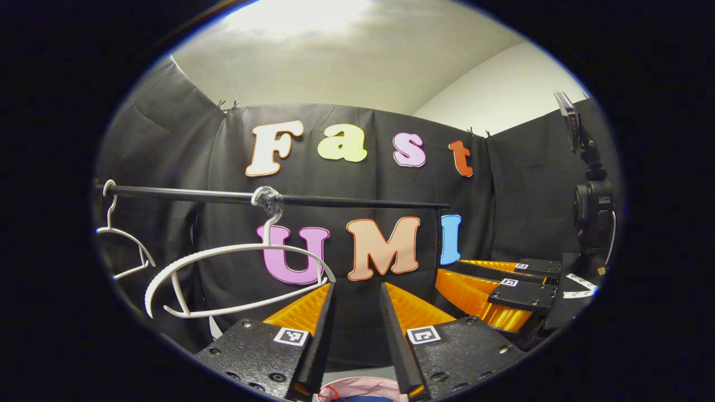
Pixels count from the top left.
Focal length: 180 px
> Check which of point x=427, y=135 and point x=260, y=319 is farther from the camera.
Point x=427, y=135.
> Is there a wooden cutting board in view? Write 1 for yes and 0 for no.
0
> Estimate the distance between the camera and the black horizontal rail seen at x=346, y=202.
Around 263 millimetres.
